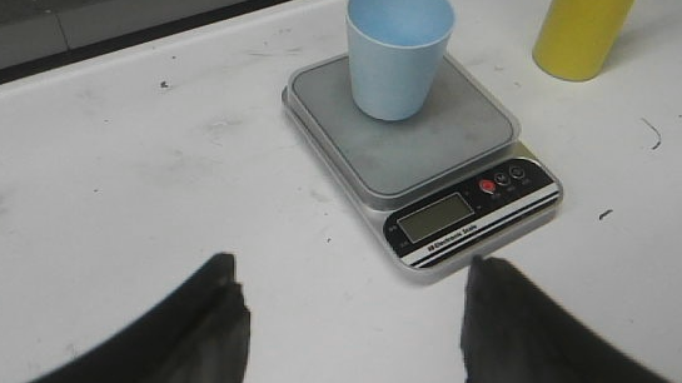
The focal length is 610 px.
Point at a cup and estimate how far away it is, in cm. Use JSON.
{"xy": [401, 21], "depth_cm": 45.2}
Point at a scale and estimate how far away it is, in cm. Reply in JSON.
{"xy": [444, 182], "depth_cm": 44.3}
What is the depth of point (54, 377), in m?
0.074
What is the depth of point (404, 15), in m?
0.450
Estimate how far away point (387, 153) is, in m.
0.443
